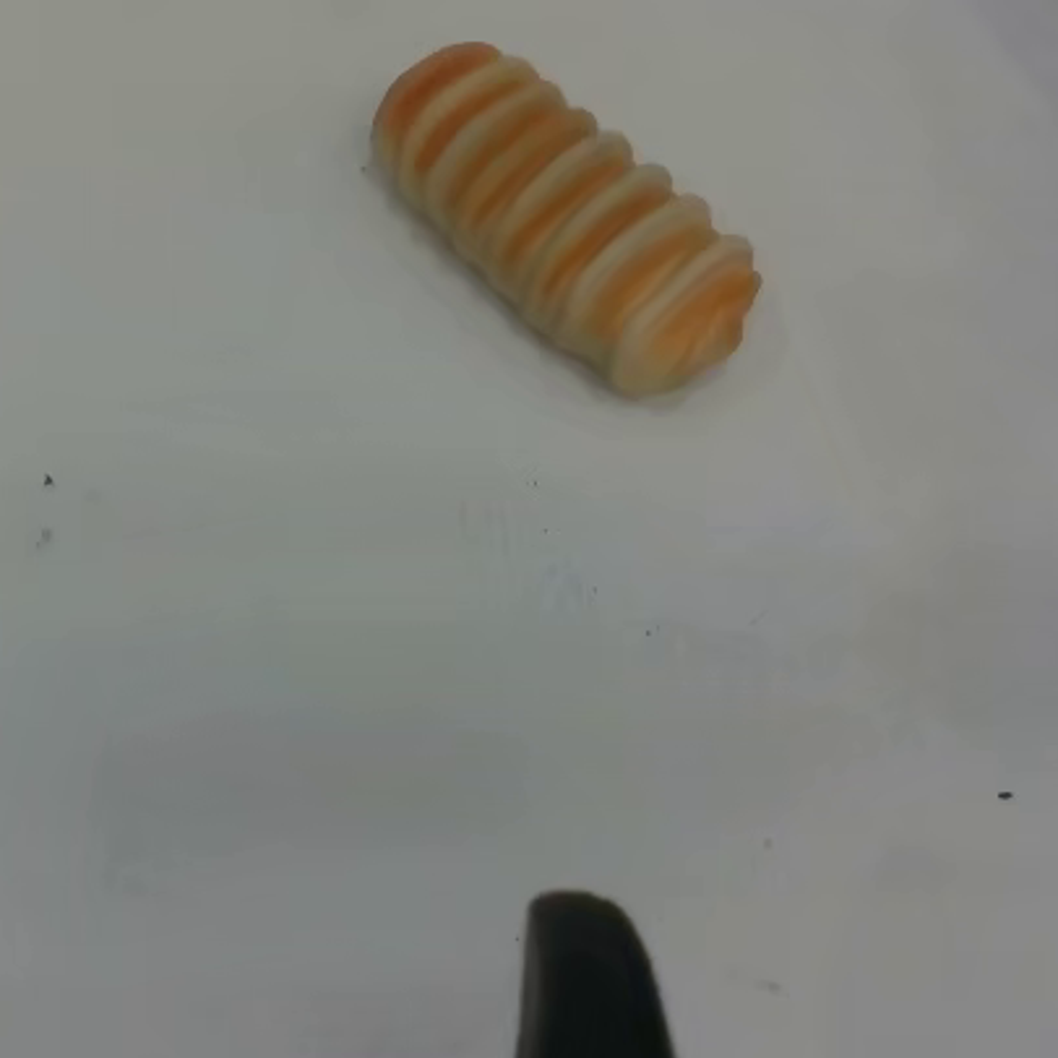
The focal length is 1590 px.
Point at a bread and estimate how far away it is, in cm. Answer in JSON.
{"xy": [569, 217], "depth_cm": 50.1}
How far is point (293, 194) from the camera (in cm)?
55.4
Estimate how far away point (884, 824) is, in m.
0.448
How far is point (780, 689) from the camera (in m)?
0.468
